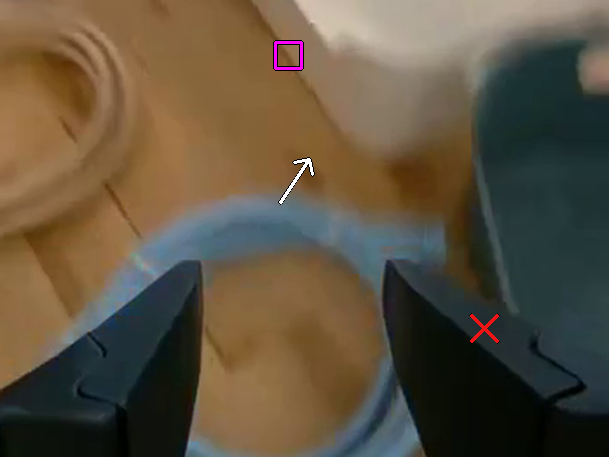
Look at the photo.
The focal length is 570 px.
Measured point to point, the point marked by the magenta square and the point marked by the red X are 24.6 centimeters apart.
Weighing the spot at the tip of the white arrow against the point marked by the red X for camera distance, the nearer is the point marked by the red X.
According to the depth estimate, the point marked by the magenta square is 30.2 centimeters from the camera.
